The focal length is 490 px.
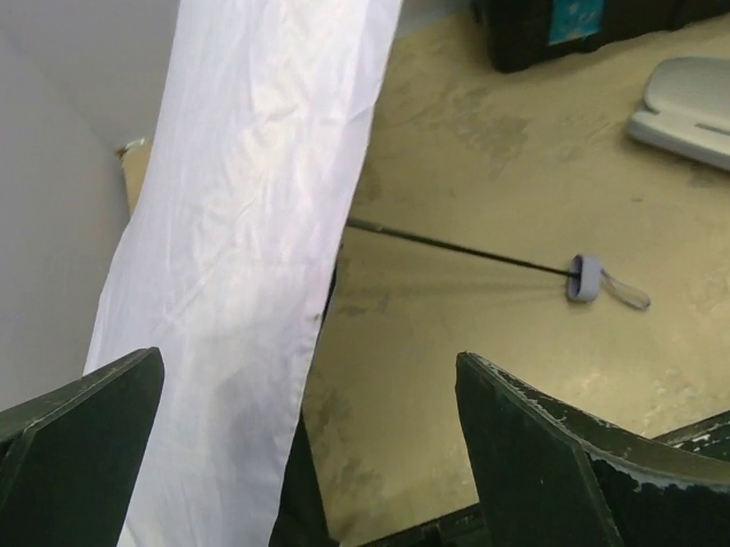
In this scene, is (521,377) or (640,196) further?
(640,196)

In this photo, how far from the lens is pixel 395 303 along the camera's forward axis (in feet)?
2.090

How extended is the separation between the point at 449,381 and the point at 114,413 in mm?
508

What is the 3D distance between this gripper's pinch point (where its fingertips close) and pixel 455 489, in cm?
45.4

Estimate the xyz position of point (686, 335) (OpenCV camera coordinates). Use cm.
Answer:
(35.3, 6.9, 56.3)

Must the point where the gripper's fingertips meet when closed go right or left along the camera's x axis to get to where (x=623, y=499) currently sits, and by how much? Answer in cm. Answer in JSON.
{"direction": "right", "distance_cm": 5.1}

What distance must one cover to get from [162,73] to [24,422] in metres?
0.823

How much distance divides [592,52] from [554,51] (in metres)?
0.065

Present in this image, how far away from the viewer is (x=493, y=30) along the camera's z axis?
0.699 metres

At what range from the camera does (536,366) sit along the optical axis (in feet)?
1.888

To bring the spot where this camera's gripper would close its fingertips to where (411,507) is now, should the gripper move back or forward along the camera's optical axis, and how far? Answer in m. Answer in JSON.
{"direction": "forward", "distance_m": 0.386}

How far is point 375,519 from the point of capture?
0.534 metres

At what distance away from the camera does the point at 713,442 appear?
512 millimetres

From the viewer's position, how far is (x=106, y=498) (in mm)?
106

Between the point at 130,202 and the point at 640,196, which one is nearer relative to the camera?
the point at 640,196

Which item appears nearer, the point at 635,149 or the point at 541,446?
the point at 541,446

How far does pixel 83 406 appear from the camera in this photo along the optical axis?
0.095 meters

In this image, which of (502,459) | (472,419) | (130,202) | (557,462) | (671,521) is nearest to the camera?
(671,521)

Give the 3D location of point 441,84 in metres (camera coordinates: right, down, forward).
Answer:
(0.119, -0.296, 0.781)

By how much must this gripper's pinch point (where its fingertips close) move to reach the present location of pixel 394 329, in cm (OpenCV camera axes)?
(5.3, 4.6, 47.5)

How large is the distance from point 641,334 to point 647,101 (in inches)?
12.89

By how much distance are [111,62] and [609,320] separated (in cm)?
78.6

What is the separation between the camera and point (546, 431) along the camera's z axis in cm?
8.8

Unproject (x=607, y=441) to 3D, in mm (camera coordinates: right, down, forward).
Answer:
(40, 28, 83)

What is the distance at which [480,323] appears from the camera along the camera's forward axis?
23.94 inches

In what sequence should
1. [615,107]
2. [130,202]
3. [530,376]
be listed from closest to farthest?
[530,376], [615,107], [130,202]

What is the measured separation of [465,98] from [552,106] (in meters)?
0.124
